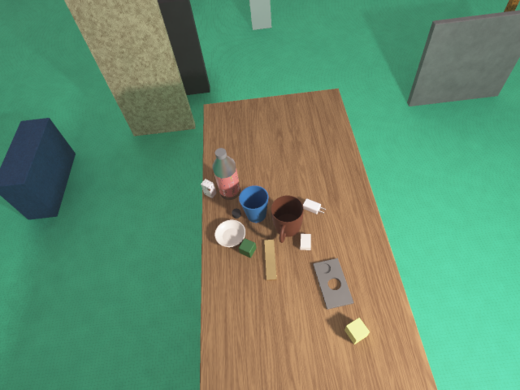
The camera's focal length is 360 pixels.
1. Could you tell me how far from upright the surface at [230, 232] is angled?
89 deg
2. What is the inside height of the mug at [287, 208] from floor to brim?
8 centimetres
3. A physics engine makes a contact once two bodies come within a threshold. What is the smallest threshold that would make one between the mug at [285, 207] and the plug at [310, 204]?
3 centimetres
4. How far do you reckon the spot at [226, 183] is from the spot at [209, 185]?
7 centimetres
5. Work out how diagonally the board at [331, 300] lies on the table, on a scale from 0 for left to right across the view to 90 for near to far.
79 deg
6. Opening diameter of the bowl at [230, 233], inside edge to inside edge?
8 centimetres
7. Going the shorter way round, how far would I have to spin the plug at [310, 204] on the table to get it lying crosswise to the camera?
29 deg
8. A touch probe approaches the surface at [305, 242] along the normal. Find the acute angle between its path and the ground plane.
89 deg
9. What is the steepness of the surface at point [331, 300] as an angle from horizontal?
0 deg
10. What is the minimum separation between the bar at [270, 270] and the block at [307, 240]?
7 centimetres
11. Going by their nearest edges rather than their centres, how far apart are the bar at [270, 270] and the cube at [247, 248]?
2 centimetres
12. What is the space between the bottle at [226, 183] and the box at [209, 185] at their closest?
1 centimetre
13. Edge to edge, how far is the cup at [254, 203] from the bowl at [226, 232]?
3 centimetres
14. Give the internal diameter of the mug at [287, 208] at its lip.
8 centimetres
